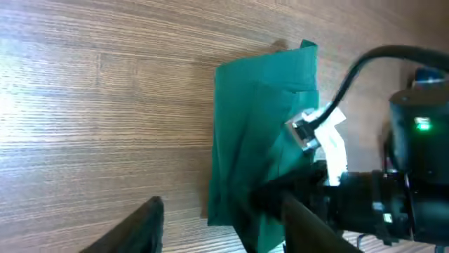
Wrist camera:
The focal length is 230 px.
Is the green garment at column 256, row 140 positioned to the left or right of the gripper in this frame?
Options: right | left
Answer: right
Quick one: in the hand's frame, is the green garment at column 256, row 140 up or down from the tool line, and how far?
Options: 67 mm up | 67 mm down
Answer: 67 mm down
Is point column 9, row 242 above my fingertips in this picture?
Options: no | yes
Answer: no
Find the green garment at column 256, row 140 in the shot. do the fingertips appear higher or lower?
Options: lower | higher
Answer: lower
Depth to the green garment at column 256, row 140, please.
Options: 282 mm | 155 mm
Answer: 282 mm
